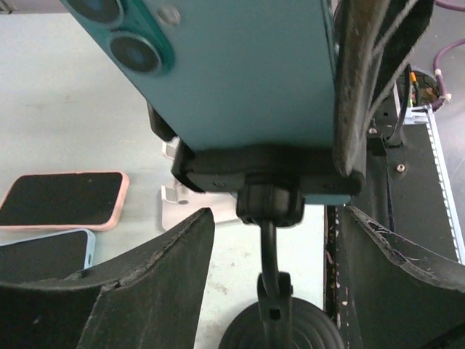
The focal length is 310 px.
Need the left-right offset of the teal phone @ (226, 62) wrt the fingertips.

13mm to the left

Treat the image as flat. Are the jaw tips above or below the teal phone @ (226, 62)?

below

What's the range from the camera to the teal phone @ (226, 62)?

94mm

